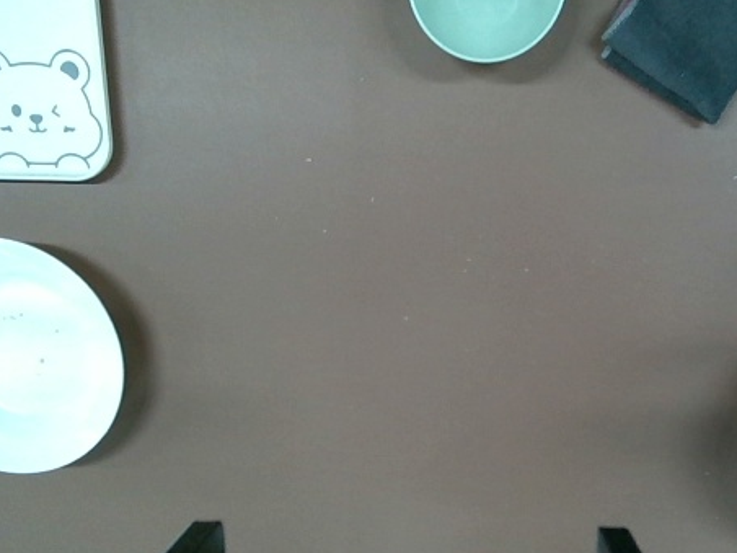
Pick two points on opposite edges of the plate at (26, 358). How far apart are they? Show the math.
Actual size ≈ 21.7 cm
Edge pixels: (27, 245), (27, 472)
Size in pixels = 472 − 245 = 227 px
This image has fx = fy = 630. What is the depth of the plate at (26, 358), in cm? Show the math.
Distance = focal length × actual size / size in pixels = 630 × 21.7 / 227 = 60.2 cm
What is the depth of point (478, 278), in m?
0.571
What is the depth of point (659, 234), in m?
0.556
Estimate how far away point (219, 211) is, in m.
0.569
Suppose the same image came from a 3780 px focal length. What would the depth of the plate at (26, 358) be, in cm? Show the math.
Distance = focal length × actual size / size in pixels = 3780 × 21.7 / 227 = 361.3 cm
